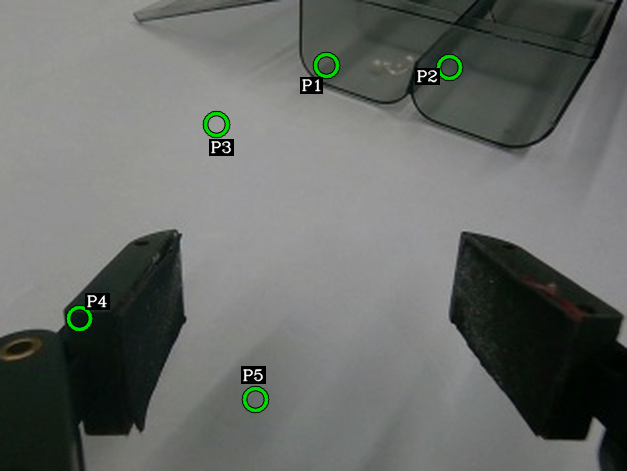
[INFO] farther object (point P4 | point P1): point P1
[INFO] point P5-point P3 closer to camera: point P5
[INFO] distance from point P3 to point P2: 13.3 cm
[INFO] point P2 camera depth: 23.9 cm
